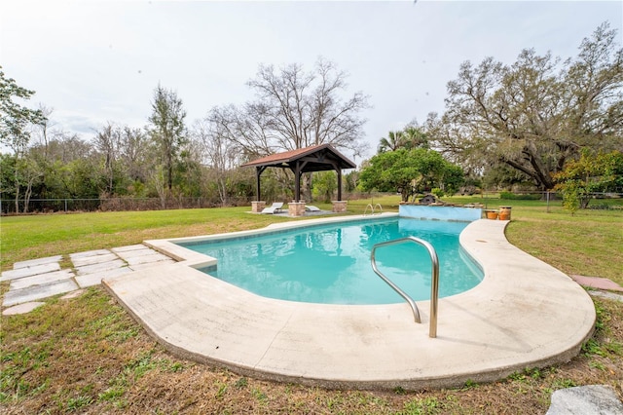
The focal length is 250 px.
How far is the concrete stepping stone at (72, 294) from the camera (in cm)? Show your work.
Edge pixels: (60, 299), (84, 291)
Actual size ~ 32.5 cm
Size in the image = sqrt((84 - 60)**2 + (299 - 291)**2) = 25 px
Distance from the camera = focal length * actual size / size in the image = 250 * 32.5 / 25 = 325.0 cm
